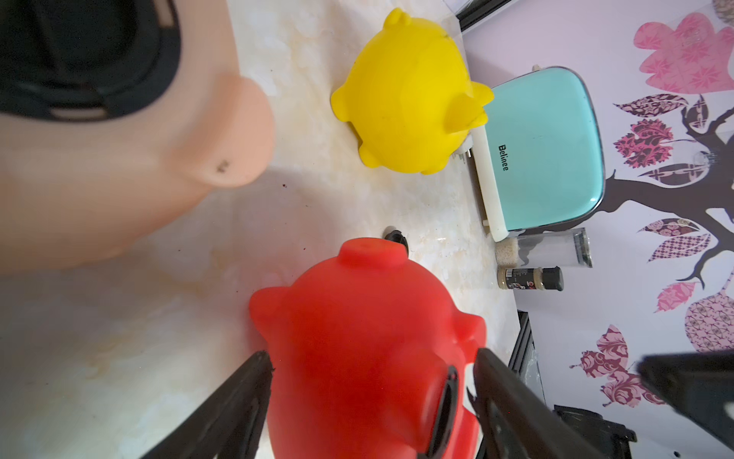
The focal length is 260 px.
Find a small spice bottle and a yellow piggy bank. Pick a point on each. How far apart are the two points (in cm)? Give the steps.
Small spice bottle: at (541, 278), depth ≈ 47.8 cm
Yellow piggy bank: at (409, 98), depth ≈ 18.9 cm
Gap across the image ≈ 34.5 cm
Depth gap = 47.8 - 18.9 = 28.9 cm
Total distance = sqrt(gap across the image^2 + depth gap^2) = sqrt(34.5^2 + 28.9^2) = 45.0 cm
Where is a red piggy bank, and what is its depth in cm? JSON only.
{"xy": [373, 343], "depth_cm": 9.6}
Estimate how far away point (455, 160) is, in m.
0.447
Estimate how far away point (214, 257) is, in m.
0.139
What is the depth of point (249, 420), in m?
0.082
